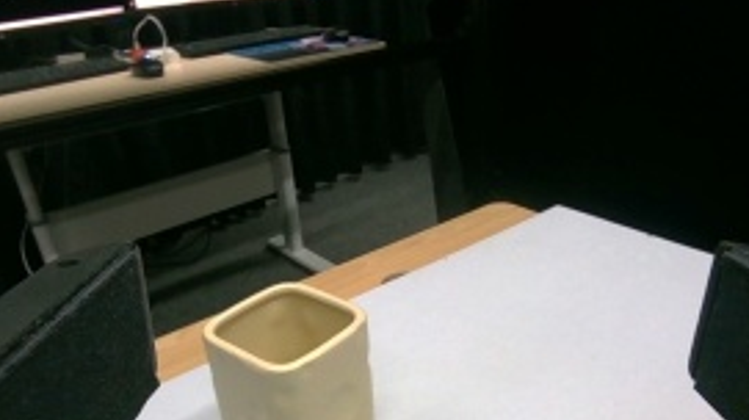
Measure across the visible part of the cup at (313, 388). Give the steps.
Physical size ≈ 9.7 cm
Edge pixels: (215, 397), (372, 383)
Size in the image = √((372 − 215)² + (397 − 383)²) = 158 px
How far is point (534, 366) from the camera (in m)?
0.487
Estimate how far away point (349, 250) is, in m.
2.155
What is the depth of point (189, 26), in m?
2.045
